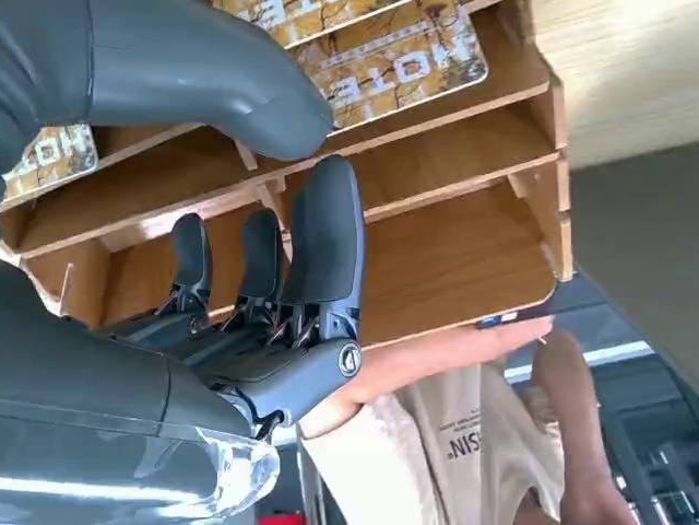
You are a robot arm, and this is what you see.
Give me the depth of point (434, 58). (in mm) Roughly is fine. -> 144 millimetres
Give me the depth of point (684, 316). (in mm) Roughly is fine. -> 217 millimetres
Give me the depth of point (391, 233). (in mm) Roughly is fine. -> 232 millimetres
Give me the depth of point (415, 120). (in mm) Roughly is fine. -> 160 millimetres
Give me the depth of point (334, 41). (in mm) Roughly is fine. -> 150 millimetres
